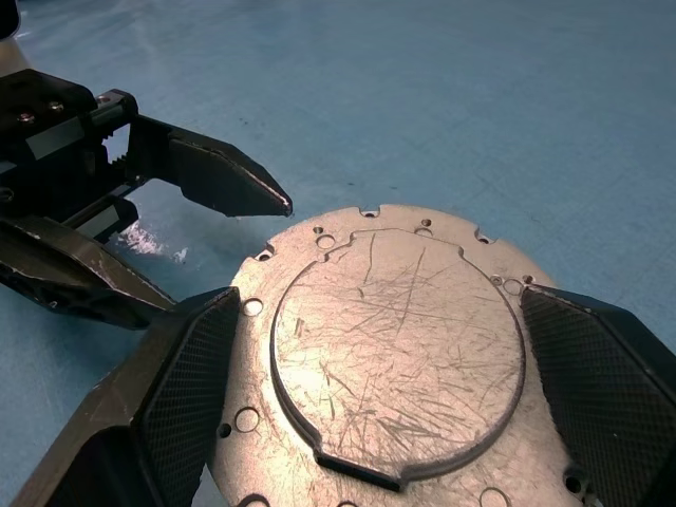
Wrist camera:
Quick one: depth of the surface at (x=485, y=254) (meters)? 0.109 m
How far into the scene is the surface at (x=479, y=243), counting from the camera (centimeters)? 11.1 cm
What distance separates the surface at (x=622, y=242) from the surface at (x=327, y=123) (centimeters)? 16.2 cm
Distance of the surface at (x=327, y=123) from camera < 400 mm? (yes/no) Yes
